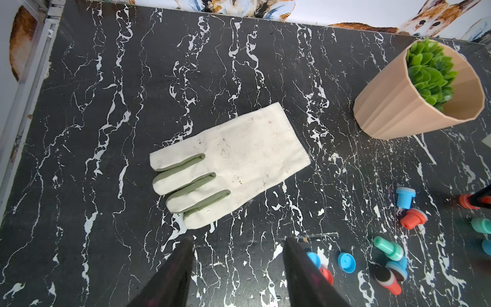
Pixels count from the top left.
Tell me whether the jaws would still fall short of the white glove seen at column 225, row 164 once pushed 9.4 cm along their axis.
yep

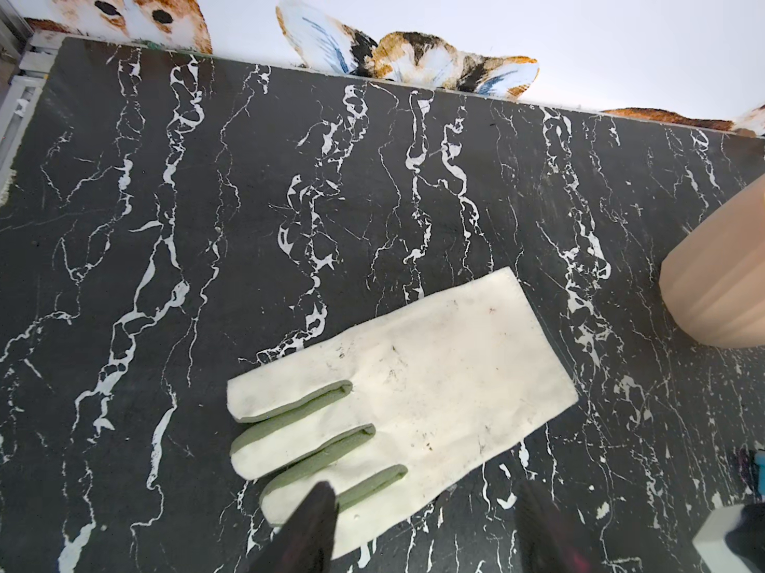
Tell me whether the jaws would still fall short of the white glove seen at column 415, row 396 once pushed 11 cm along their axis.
yep

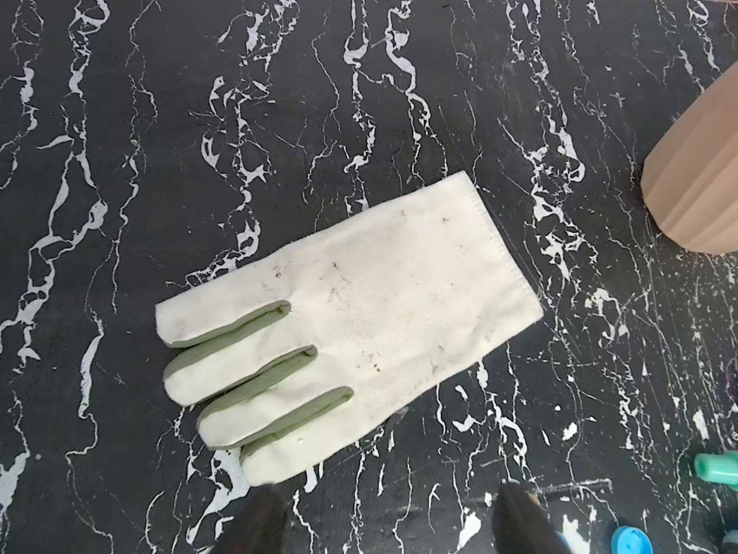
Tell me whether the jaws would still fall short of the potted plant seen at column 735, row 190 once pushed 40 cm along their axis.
nope

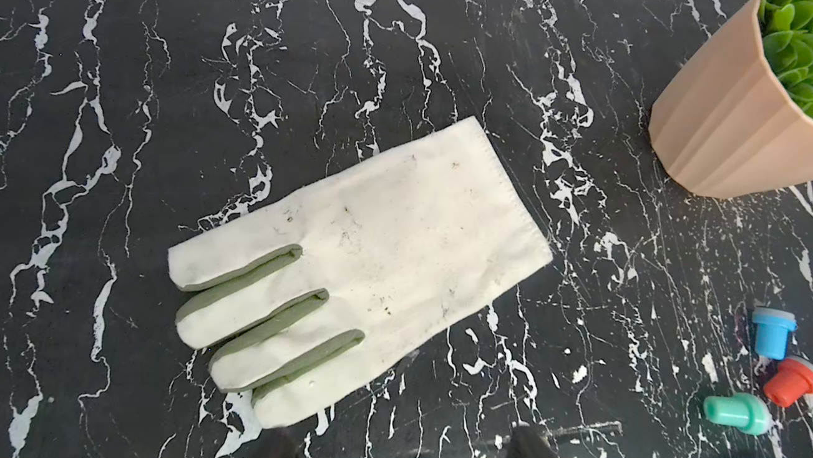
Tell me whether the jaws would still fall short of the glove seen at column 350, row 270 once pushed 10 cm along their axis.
yep

